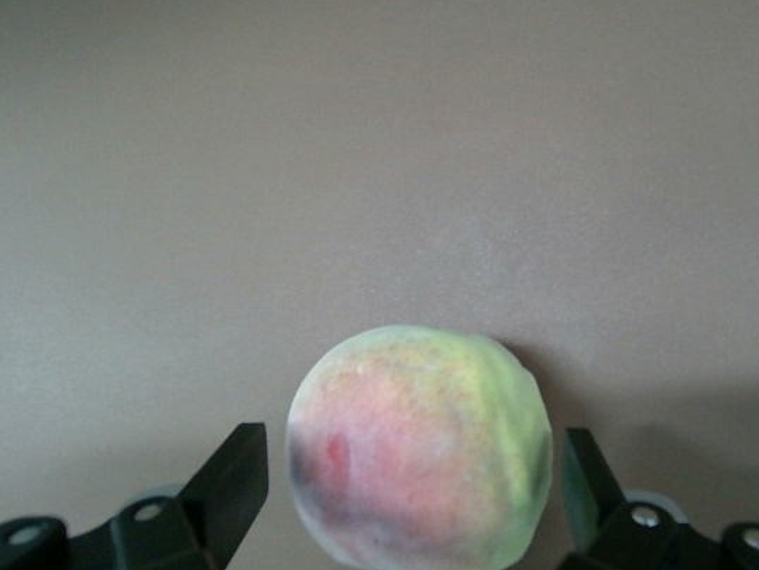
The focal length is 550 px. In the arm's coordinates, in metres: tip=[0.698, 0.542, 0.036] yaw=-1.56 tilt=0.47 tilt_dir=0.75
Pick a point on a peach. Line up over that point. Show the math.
Peach: pixel (418, 438)
Going straight down, the gripper lands at: (419, 442)
Offset right in the image ≈ 0.012 m
Offset up in the image ≈ 0.006 m
Image right, in the arm's axes = (cos(yaw), sin(yaw)) = (cos(-1.56), sin(-1.56)) = (0.011, -1.000)
Image up, in the arm's axes = (-sin(yaw), cos(yaw)) = (1.000, 0.011)
Move = offset right × image right + offset up × image up = 0.012 × (0.011, -1.000) + 0.006 × (1.000, 0.011) = (0.006, -0.012) m
Target = tip + move = (0.698, 0.542) + (0.006, -0.012) = (0.704, 0.530) m
Distance to move = √(0.006² + (-0.012)²) = 0.013 m
Lined up to begin with (within 0.02 m)? 0.013 < 0.02, so yes
